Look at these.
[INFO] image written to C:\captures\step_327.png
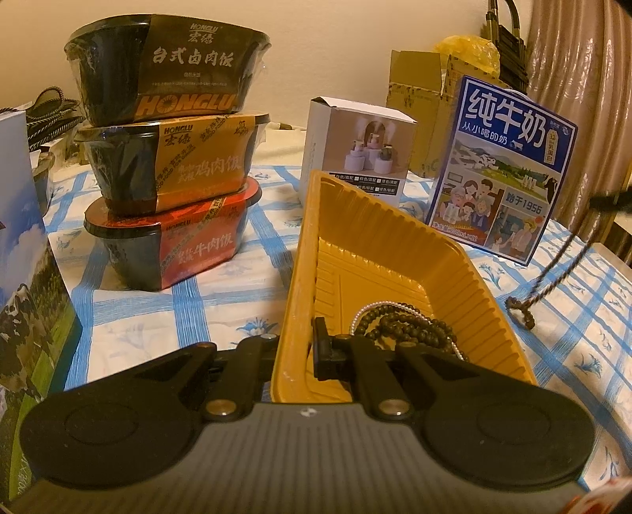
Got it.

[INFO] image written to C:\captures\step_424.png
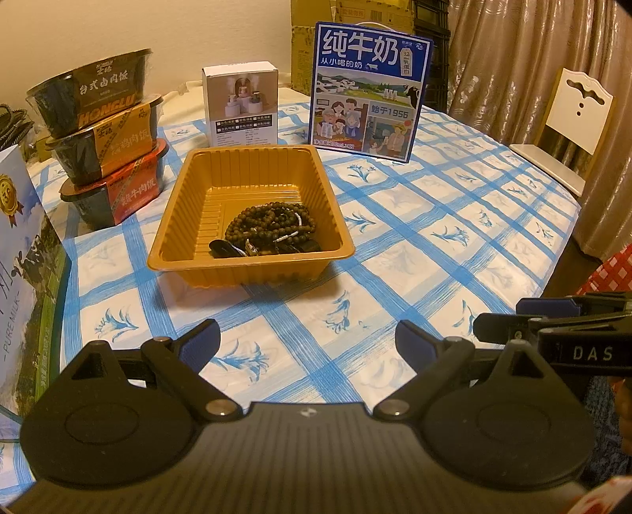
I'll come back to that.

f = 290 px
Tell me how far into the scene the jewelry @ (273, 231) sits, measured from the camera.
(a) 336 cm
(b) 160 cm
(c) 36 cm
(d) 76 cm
(c)
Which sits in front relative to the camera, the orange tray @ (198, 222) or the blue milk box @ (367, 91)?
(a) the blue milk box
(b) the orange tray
(b)
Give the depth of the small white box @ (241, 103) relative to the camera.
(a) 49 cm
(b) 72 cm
(a)
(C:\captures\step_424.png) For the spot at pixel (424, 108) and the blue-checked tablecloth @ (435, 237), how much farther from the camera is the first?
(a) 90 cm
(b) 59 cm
(b)
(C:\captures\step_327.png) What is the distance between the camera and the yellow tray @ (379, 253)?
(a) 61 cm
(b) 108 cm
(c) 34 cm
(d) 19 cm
(c)
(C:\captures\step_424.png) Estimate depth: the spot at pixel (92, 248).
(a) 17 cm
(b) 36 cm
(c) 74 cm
(b)
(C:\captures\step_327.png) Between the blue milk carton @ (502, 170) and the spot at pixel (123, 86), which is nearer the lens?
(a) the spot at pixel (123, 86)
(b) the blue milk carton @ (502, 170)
(a)
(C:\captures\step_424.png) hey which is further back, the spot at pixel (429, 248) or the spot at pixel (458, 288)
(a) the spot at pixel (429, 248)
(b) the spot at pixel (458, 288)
(a)
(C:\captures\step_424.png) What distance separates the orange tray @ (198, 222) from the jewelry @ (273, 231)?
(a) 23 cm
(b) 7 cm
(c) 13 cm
(c)
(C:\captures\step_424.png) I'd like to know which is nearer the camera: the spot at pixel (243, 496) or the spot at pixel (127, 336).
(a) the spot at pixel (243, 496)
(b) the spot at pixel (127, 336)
(a)
